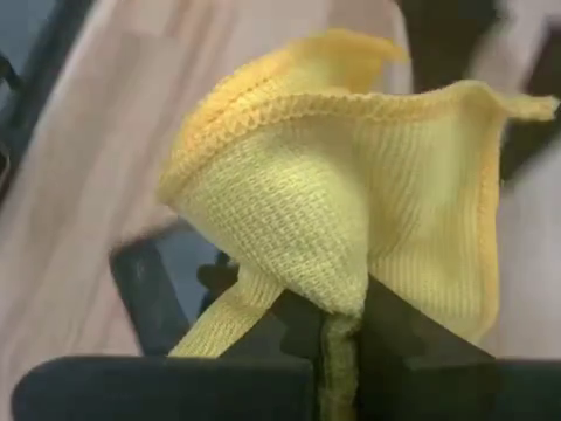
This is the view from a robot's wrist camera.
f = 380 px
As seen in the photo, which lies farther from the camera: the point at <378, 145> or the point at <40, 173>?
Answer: point at <40, 173>
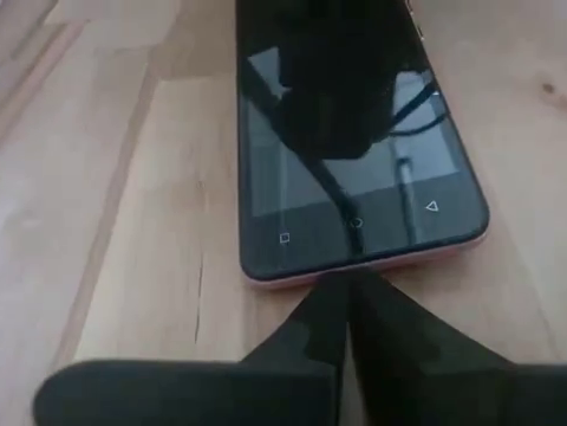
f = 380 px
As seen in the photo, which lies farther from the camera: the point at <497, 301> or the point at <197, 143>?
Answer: point at <197, 143>
